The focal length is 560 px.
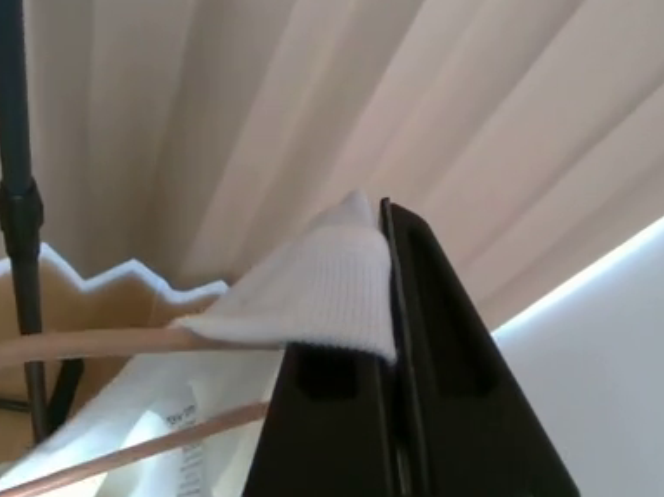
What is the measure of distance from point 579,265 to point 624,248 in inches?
4.04

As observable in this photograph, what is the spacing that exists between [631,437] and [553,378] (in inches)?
8.87

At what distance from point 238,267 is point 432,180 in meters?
0.524

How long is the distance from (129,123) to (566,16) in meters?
0.677

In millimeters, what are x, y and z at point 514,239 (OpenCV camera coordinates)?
(373, -18, 1164)

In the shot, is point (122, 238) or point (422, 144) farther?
point (122, 238)

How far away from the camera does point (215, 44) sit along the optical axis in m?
0.821

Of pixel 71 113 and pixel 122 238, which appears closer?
pixel 71 113

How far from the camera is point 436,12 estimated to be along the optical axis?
0.758 metres

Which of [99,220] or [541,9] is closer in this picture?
[541,9]

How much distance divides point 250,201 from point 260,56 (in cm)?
35.4

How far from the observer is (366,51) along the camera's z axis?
2.677ft

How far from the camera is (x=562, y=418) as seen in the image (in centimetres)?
119.1

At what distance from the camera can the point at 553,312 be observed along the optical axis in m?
1.276

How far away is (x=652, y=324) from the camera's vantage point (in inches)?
40.78

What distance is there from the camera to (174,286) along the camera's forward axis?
1.365 meters

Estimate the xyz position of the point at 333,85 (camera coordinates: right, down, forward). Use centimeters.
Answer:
(0.2, -25.1, 87.2)

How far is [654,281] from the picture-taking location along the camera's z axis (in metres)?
1.050

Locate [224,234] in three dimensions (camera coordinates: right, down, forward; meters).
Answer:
(-0.229, -0.030, 1.206)

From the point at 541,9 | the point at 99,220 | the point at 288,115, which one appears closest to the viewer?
the point at 541,9

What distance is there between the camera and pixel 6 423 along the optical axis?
1072 mm

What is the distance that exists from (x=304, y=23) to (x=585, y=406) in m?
0.911

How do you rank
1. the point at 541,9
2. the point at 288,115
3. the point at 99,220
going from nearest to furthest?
the point at 541,9, the point at 288,115, the point at 99,220
